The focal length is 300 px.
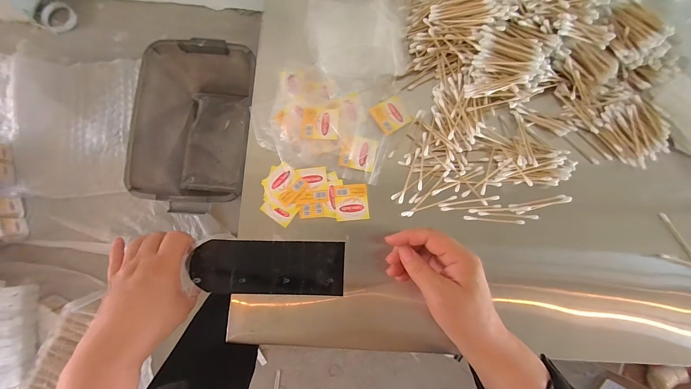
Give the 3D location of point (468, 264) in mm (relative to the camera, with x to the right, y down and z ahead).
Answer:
(113, 64, 271)

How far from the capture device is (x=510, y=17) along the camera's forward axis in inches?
13.18

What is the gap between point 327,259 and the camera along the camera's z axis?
348 millimetres

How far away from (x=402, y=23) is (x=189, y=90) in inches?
26.20

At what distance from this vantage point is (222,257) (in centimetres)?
34.3

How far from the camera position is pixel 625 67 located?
363 mm

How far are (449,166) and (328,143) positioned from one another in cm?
14.6

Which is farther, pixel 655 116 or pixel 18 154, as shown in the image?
pixel 18 154

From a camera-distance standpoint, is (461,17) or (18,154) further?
(18,154)

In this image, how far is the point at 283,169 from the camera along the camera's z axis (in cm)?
36.0

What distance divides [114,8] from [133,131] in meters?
0.522

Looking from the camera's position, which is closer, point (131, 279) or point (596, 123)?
point (131, 279)

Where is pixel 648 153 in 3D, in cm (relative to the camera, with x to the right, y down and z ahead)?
(36.3, -5.0, 35.5)

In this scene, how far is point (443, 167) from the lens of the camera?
358mm

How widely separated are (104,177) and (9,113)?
306 millimetres

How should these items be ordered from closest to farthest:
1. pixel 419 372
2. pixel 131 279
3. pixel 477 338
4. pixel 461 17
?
pixel 477 338, pixel 131 279, pixel 461 17, pixel 419 372

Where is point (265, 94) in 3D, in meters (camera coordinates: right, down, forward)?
(-0.101, -0.127, 0.376)

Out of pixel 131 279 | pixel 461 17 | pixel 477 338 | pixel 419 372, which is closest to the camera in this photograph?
pixel 477 338

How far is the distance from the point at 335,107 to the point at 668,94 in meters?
0.435

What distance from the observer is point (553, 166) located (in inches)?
13.82

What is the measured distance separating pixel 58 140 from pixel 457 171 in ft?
3.309

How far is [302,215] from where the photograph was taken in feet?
1.160

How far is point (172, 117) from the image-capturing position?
808mm
